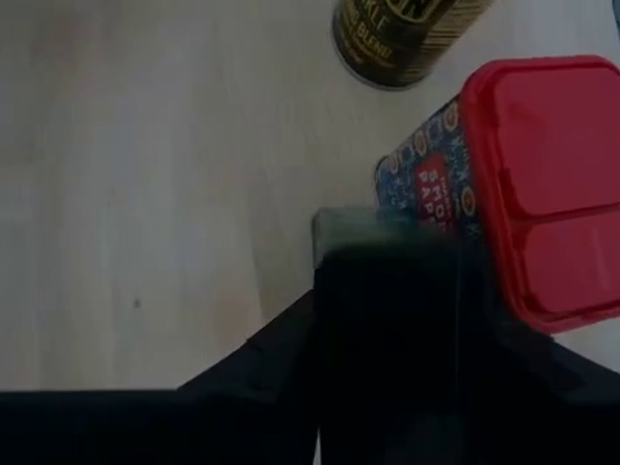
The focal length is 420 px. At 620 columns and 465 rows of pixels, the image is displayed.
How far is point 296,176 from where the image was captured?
0.318 metres

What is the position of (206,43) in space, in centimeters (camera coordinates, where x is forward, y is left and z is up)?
(31.9, 7.6, 14.0)

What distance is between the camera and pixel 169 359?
29.2 centimetres

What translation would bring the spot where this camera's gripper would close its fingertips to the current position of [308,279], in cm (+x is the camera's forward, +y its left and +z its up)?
(20.4, 2.1, -1.6)

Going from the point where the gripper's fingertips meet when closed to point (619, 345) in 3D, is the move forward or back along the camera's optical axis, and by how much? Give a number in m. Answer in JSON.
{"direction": "forward", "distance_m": 0.071}

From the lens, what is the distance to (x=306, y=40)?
33.2 centimetres

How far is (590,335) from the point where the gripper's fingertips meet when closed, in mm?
130

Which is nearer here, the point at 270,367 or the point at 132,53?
the point at 270,367

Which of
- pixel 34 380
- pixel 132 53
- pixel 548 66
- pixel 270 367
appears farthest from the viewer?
pixel 132 53

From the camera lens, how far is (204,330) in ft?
0.975

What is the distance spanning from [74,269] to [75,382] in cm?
7.3

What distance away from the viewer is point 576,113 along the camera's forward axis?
9.5cm

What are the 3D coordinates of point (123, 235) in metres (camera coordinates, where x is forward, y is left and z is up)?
(0.296, 0.125, -0.002)

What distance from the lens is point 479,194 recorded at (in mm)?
94

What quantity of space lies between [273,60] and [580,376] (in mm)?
315

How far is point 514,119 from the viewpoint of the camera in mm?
93

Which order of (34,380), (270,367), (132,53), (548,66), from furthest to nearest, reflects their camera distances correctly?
(132,53) > (34,380) > (548,66) > (270,367)

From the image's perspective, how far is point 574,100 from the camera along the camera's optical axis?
96 mm

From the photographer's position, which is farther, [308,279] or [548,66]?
[308,279]

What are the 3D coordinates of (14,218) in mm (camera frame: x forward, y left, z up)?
(288, 190, 9)

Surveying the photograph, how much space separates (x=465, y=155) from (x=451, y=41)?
0.229 ft

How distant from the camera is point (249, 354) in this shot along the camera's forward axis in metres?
0.071

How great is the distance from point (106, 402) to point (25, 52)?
13.51 inches

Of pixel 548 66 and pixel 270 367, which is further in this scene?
pixel 548 66

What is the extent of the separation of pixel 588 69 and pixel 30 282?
1.047 ft

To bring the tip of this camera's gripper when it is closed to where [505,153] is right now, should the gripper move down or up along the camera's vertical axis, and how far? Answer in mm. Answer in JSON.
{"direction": "up", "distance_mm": 37}

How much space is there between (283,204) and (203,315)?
9.6 centimetres
